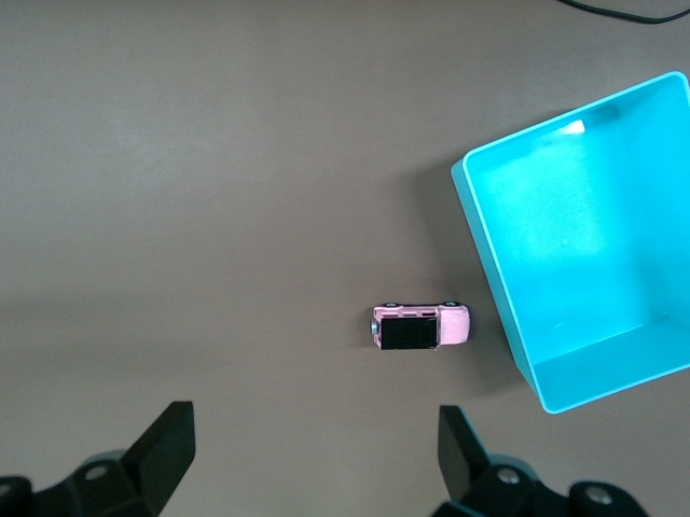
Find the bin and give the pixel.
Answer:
(507, 290)

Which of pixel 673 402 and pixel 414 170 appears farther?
pixel 673 402

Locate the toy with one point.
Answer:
[422, 327]

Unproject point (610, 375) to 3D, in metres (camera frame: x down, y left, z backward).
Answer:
(0.137, -0.313, -0.492)

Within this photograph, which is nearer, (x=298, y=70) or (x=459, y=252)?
(x=298, y=70)

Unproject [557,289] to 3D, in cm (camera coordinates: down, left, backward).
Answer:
(3.9, -28.2, -55.7)

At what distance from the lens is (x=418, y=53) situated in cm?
51.2

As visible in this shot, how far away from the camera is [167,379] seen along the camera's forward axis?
581mm

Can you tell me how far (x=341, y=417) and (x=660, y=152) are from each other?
516 mm

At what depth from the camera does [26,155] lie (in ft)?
1.749

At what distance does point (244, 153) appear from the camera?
0.532 metres

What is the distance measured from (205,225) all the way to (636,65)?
0.580 m

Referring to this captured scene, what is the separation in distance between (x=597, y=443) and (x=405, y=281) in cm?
36.8

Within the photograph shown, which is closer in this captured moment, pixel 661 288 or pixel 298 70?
pixel 298 70

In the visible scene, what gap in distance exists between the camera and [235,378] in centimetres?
58.1

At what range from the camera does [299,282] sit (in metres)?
0.559

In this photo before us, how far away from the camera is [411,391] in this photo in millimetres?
584

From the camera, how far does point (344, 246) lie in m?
0.551

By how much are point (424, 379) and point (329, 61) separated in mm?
438
